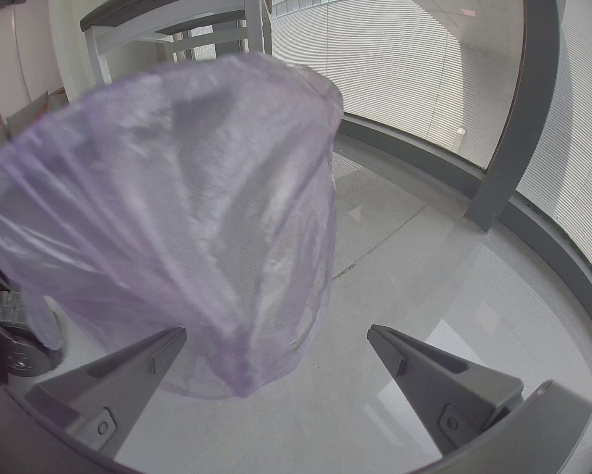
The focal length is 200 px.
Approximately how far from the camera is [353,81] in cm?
56.7

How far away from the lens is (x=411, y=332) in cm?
20.9

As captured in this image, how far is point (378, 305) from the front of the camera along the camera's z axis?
0.24 metres

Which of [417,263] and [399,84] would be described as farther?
[399,84]

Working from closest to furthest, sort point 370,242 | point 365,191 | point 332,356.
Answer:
point 332,356 → point 370,242 → point 365,191

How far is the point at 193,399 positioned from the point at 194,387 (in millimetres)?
14

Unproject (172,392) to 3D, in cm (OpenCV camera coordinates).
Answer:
(-13.0, 17.2, 15.6)

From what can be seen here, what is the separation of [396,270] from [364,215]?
0.12 metres

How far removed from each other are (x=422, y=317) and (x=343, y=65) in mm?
780

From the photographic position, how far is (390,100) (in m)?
0.51

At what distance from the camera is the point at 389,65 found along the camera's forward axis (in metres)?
0.44

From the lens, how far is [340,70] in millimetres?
576

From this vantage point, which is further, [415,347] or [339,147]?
[339,147]

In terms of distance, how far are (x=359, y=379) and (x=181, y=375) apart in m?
0.20

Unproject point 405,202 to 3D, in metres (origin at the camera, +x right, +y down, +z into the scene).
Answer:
(0.231, -0.070, 0.387)

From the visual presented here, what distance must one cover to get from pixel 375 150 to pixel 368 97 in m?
0.20

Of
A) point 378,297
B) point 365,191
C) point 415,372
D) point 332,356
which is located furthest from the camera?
point 365,191

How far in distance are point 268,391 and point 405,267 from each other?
243 millimetres

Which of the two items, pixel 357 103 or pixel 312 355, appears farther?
pixel 357 103

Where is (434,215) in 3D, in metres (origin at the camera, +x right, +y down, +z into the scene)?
(0.282, -0.042, 0.360)

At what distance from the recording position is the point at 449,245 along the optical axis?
0.30m

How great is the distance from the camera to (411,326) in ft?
0.71

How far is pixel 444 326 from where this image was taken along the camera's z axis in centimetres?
20.9
